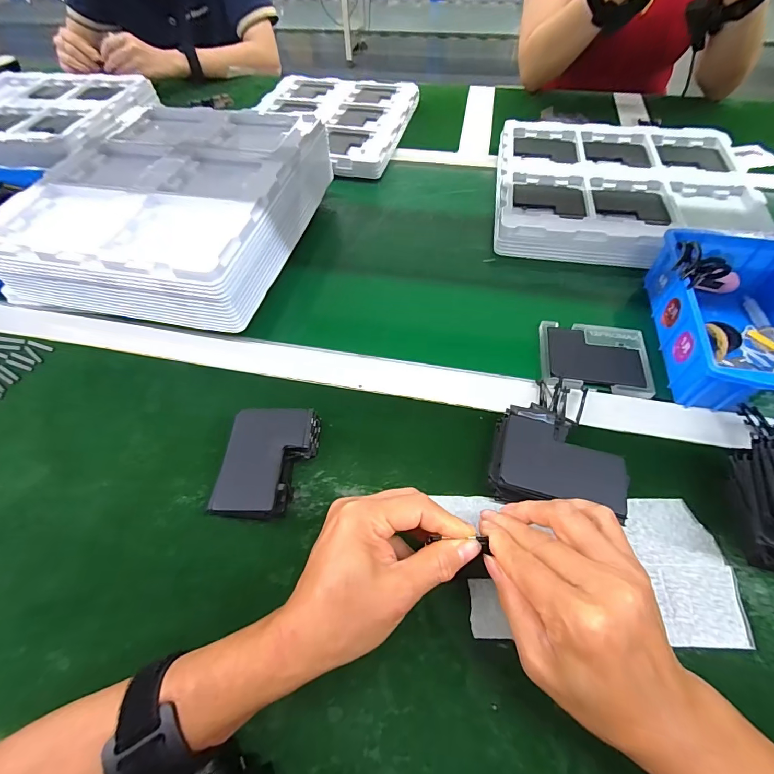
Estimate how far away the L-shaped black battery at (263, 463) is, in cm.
32.4
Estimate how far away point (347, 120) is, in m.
0.686
